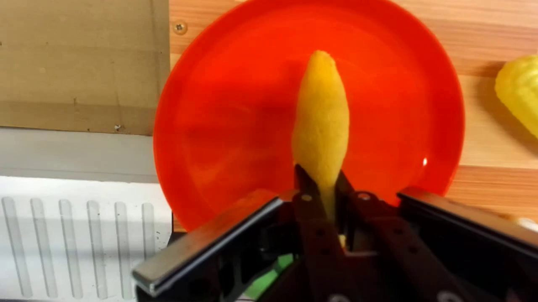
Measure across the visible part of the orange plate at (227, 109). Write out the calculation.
Real span ≈ 17.8 cm
Edges: (155, 123), (458, 84)
Span in pixels = √((458 − 155)² + (123 − 84)²) = 305 px
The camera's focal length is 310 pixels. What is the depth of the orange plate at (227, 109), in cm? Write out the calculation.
Distance = focal length × real span / span in pixels = 310 × 17.8 / 305 = 18.1 cm
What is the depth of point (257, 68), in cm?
18.9
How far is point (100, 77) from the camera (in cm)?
28.0
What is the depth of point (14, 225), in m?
0.223
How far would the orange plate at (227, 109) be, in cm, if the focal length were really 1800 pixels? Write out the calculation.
Distance = focal length × real span / span in pixels = 1800 × 17.8 / 305 = 105.0 cm
